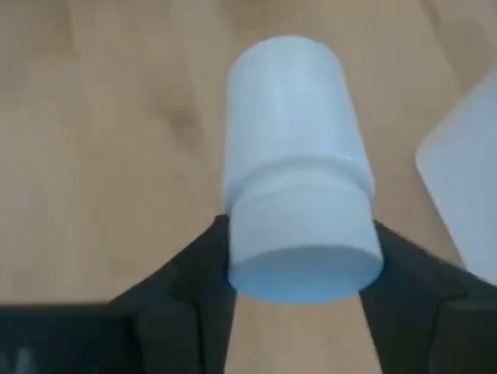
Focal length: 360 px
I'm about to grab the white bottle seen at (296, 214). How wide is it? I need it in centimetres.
Around 3.7 cm across.
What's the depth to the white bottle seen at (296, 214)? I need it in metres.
The camera is 0.074 m from the white bottle seen at (296, 214).
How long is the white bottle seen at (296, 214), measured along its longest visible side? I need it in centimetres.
Best guess, 7.4 cm.
